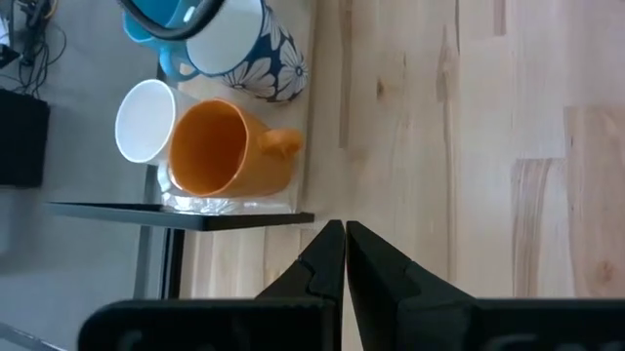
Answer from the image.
viewer distance to the white cup located at (146,119) ... 31.7 cm
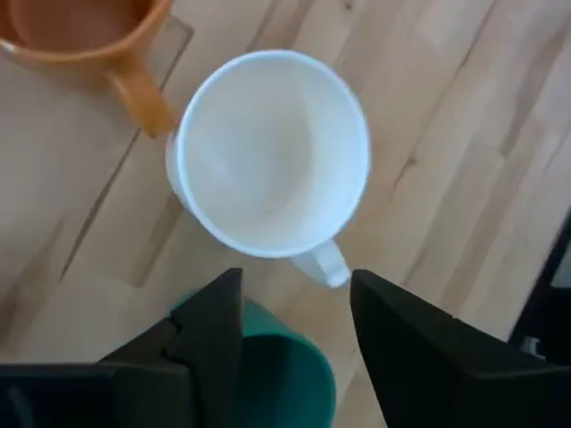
viewer distance to pixel (155,284) ... 23.5 cm
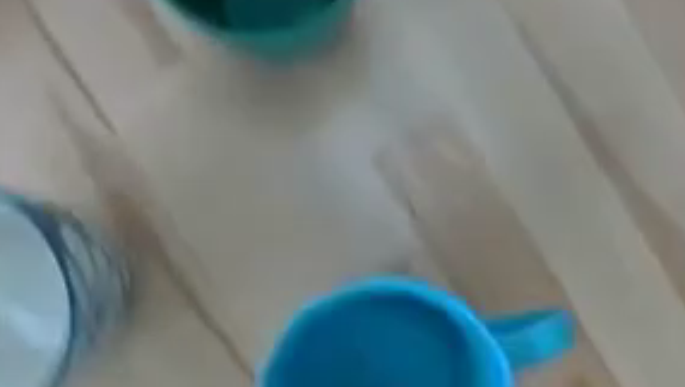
viewer distance to pixel (395,75) ... 35.6 cm
